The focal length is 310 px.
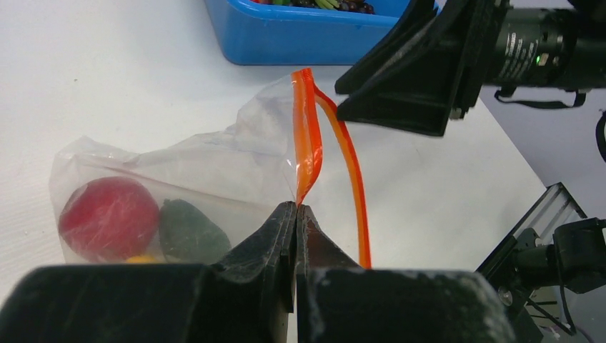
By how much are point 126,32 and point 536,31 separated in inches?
18.05

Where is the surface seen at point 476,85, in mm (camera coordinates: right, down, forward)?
(121, -64, 220)

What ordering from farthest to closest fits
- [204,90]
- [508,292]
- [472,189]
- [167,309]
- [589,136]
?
[589,136], [472,189], [508,292], [204,90], [167,309]

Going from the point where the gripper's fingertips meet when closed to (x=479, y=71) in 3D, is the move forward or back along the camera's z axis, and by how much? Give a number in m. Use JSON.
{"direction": "forward", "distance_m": 0.065}

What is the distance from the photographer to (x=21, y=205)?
290 mm

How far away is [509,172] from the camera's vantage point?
0.644 meters

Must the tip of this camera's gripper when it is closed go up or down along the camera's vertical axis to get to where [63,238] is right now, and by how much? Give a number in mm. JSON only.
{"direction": "down", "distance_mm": 42}

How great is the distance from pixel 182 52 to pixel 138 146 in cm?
16.1

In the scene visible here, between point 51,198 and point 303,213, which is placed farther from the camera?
point 51,198

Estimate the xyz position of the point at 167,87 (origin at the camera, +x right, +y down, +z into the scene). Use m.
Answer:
(-0.183, -0.115, 0.403)

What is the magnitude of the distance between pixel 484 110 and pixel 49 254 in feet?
2.623

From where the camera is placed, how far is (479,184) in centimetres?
58.5

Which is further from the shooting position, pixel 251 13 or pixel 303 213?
pixel 251 13

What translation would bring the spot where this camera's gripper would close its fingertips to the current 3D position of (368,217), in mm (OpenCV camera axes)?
(92, 44, 297)

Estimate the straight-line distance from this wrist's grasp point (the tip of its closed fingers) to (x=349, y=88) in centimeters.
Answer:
17.5

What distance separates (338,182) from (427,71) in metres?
0.250

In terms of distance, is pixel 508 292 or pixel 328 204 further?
pixel 508 292

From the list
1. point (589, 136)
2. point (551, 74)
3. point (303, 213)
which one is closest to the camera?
point (303, 213)

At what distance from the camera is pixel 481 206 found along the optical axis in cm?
56.0

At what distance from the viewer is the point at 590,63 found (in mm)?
216

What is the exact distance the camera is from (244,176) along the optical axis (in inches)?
15.34

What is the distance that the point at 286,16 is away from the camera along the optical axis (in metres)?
0.367

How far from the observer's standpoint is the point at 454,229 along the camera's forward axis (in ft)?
1.667

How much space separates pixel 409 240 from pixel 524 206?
0.324 metres

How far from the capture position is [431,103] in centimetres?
22.8

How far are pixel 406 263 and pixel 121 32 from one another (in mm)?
503

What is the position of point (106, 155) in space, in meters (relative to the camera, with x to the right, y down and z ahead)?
(-0.221, -0.022, 0.338)
